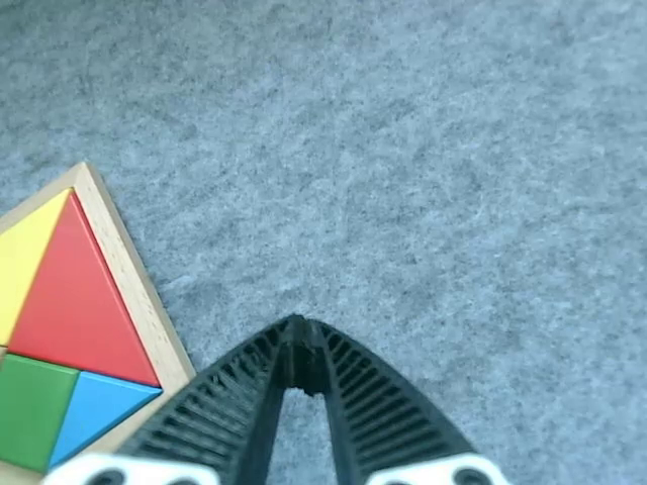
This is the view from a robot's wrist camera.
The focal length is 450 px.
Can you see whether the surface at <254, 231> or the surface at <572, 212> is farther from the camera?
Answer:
surface at <254, 231>
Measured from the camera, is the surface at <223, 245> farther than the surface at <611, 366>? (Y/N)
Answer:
Y.
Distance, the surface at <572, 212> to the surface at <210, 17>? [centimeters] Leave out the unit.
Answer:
19.0
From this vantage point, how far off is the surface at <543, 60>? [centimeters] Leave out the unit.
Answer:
17.7
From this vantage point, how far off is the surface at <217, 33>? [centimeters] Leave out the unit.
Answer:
22.3
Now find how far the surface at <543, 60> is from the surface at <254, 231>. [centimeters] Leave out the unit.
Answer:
13.1
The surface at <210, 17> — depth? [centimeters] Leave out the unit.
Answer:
22.8
